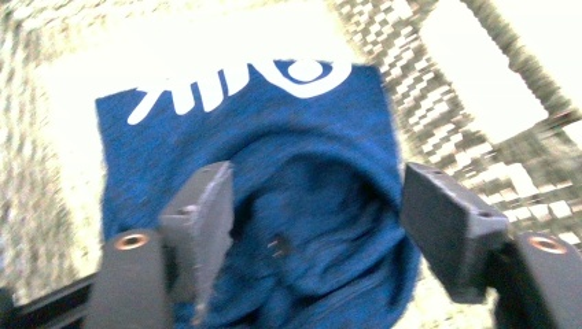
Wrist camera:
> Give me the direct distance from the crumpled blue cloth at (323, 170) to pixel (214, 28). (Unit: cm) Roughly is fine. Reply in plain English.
The segment joining the crumpled blue cloth at (323, 170) and pixel (214, 28) has a length of 16 centimetres.
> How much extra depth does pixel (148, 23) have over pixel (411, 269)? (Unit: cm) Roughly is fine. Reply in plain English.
The difference in camera distance, pixel (148, 23) minus pixel (411, 269), is 8 centimetres.
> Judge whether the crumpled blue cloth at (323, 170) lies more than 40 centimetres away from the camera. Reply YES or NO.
NO
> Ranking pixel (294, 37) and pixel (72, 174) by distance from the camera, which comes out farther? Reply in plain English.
Out of pixel (294, 37) and pixel (72, 174), the one further from the camera is pixel (294, 37).
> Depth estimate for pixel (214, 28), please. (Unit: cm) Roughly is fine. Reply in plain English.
From where the picture was taken, pixel (214, 28) is about 25 centimetres away.
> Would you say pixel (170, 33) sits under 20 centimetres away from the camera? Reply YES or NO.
NO
